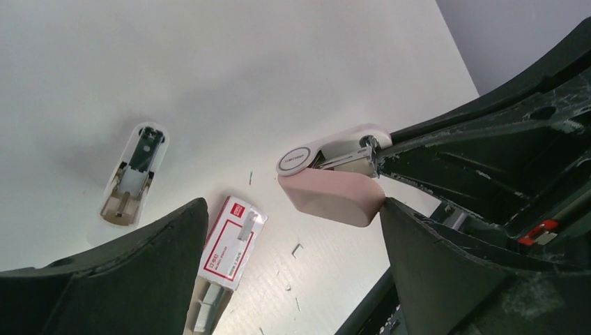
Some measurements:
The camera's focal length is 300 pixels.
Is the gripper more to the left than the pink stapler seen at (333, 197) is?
yes

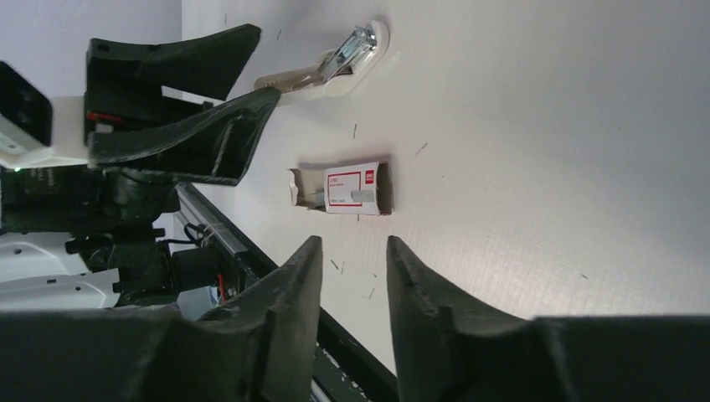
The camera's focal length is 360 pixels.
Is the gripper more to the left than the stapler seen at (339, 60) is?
no

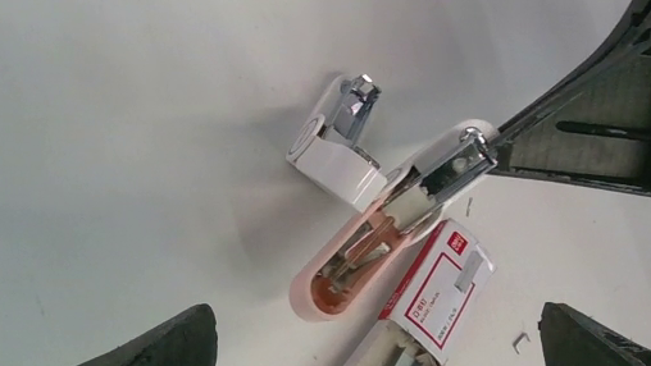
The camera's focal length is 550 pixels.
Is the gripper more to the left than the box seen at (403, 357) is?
yes

